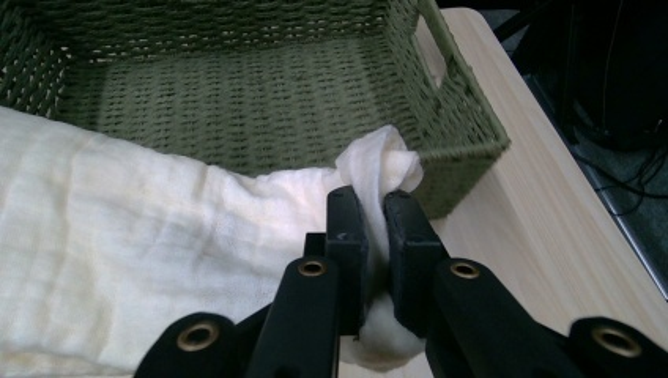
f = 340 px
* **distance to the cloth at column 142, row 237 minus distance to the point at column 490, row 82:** -32 cm
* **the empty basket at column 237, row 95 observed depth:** 38 cm
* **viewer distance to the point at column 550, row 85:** 129 cm
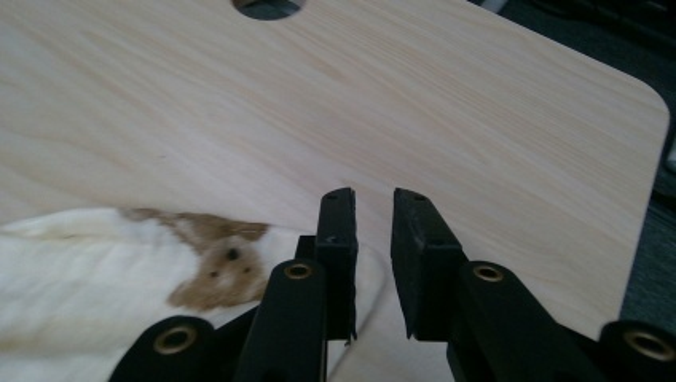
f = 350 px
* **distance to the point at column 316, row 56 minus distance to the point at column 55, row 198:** 5 cm
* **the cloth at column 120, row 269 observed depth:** 14 cm
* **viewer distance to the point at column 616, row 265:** 16 cm
